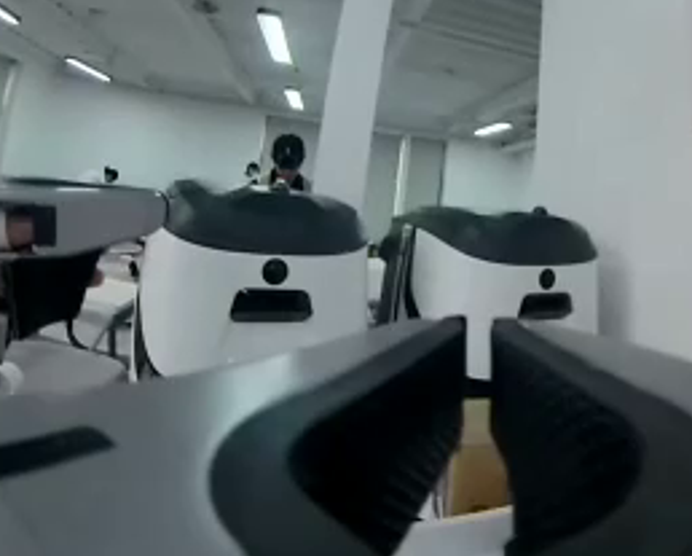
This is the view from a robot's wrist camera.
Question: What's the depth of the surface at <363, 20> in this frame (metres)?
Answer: 1.491 m

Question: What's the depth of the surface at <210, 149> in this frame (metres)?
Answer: 6.098 m

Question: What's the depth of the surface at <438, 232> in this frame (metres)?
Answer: 1.059 m

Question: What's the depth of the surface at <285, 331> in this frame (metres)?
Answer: 0.938 m

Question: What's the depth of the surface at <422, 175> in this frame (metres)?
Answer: 5.993 m

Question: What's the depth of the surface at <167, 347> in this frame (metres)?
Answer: 0.889 m

